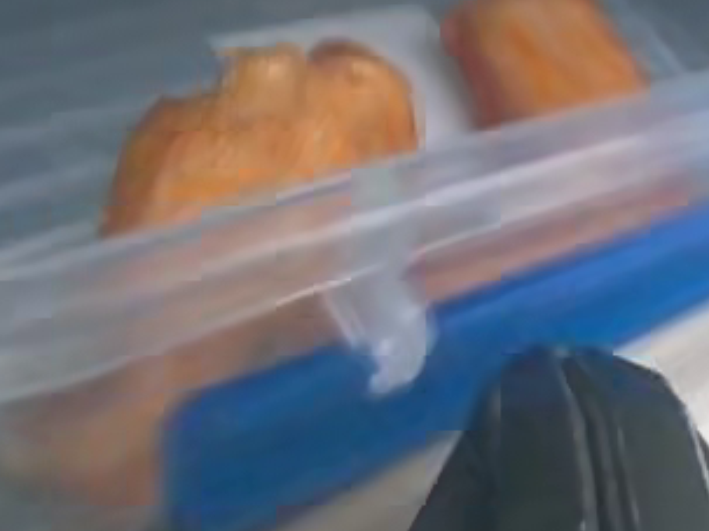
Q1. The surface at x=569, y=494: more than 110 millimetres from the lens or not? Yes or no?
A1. no

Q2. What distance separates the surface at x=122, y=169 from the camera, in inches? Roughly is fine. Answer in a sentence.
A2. The z-distance from the camera to the surface at x=122, y=169 is 7 inches.

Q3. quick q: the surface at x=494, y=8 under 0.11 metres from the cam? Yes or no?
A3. no

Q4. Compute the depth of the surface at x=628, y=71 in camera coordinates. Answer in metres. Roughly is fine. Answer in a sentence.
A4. The z-distance from the camera to the surface at x=628, y=71 is 0.21 metres.

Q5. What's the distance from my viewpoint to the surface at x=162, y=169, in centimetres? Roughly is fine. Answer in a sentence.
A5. From the viewpoint of this photo, the surface at x=162, y=169 is 16 centimetres away.

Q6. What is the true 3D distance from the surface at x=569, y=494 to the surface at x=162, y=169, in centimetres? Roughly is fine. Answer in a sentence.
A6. The real-world distance between the surface at x=569, y=494 and the surface at x=162, y=169 is approximately 11 centimetres.

